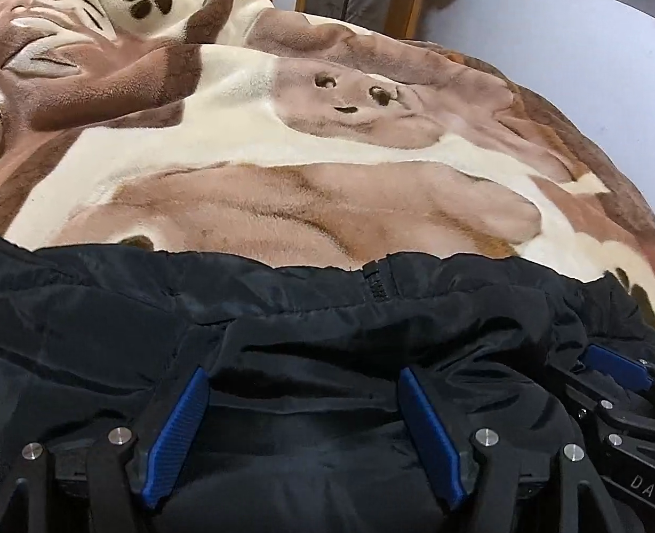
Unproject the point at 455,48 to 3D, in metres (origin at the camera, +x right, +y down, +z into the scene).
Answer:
(0.892, -1.477, 1.746)

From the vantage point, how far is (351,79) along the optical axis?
0.414 m

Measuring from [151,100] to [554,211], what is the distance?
0.510 m

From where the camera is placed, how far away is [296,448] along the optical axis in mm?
95

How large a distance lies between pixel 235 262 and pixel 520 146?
1.604ft

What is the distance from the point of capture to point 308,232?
0.721 ft

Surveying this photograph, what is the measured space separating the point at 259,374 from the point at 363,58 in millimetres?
586

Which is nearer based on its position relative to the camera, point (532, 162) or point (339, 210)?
point (339, 210)

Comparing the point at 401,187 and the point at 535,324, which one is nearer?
the point at 535,324

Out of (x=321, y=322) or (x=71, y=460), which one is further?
(x=321, y=322)

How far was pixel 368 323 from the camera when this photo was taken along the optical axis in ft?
0.373

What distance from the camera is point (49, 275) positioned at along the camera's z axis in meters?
0.120

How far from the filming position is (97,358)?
0.345 feet

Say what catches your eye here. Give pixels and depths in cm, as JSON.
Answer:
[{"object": "brown-and-cream plush blanket", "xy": [296, 141], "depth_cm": 31.6}, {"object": "black quilted jacket", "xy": [103, 322], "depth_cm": 11.2}]

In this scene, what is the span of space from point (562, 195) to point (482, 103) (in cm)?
30.0

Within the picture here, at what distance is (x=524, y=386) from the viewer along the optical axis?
0.373 feet

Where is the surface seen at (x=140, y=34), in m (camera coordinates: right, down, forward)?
(-0.297, -0.394, 0.378)

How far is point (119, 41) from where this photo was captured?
35.0 cm
